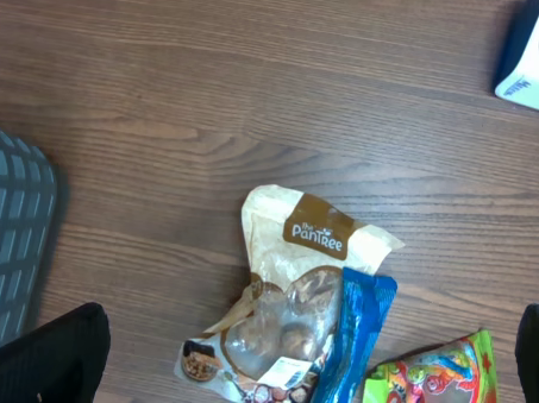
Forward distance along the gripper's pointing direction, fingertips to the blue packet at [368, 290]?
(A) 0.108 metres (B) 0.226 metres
B

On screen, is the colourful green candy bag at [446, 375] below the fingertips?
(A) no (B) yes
B

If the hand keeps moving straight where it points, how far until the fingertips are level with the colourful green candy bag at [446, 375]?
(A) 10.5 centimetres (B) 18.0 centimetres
B

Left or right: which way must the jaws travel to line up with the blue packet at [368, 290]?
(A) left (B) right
B

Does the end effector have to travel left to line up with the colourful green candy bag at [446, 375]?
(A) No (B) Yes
A

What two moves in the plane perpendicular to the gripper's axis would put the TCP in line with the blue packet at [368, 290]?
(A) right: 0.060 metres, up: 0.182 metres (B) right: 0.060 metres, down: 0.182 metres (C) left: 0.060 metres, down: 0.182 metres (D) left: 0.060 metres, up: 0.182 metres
B

